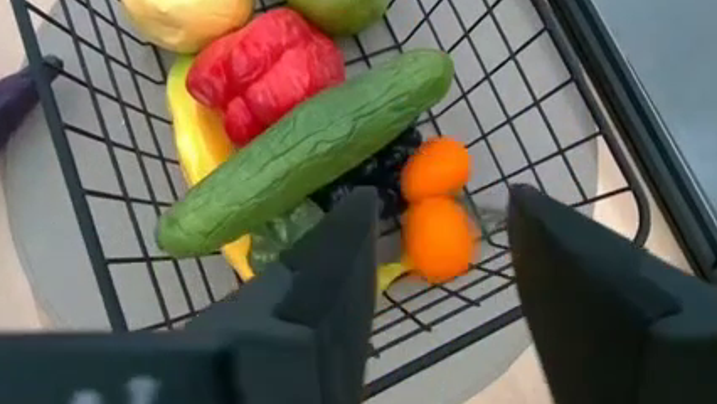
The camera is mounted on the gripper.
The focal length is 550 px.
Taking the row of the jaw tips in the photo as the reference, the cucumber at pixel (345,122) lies above it.
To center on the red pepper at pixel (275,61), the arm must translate left.
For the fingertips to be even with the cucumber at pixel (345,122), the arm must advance 0.130 meters.
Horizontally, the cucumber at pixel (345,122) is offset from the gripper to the left.
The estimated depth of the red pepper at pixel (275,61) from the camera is 0.267 meters.
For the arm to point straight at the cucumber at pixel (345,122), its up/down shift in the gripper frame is 0.029 meters down.
